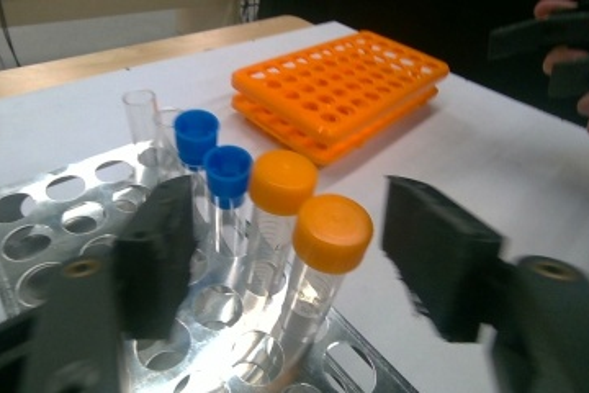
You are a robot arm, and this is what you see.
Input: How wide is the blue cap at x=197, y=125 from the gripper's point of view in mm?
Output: 14 mm.
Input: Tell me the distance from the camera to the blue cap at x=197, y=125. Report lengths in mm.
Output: 132 mm.
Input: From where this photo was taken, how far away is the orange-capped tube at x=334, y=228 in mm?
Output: 93 mm.
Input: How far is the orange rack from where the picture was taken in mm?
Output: 325 mm.
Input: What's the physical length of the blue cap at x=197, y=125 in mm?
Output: 21 mm.
